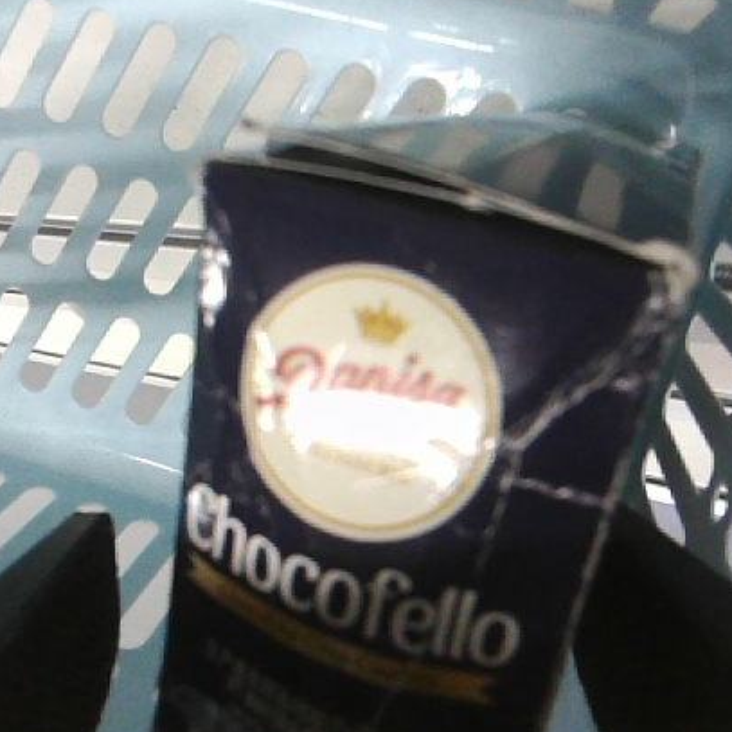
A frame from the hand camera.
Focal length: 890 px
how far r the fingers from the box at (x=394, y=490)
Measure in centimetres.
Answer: 4.4
